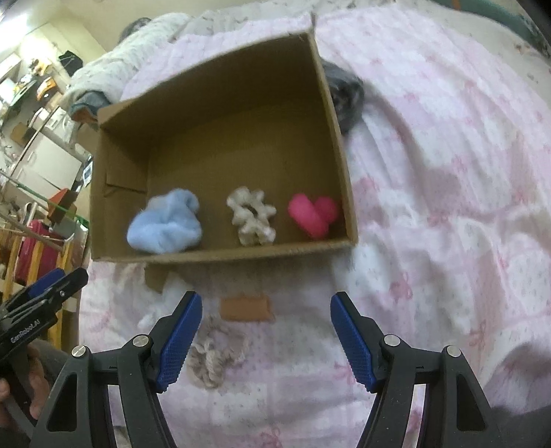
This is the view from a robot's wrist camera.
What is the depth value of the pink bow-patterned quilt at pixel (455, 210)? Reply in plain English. Looking through the camera, the pink bow-patterned quilt at pixel (455, 210) is about 18.3 cm away.
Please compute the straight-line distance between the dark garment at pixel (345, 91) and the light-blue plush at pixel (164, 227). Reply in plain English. In the real scene, the dark garment at pixel (345, 91) and the light-blue plush at pixel (164, 227) are separated by 26.7 cm, point to point.
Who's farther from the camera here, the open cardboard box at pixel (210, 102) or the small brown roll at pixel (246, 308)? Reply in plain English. As for the open cardboard box at pixel (210, 102) and the small brown roll at pixel (246, 308), the farther away is the open cardboard box.
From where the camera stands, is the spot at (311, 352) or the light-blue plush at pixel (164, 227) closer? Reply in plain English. Of the two, the spot at (311, 352) and the light-blue plush at pixel (164, 227), the one nearest the camera is the spot at (311, 352).
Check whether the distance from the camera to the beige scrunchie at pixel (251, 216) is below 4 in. no
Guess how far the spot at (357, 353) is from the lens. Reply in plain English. The range from the camera to the spot at (357, 353) is 7.4 cm.
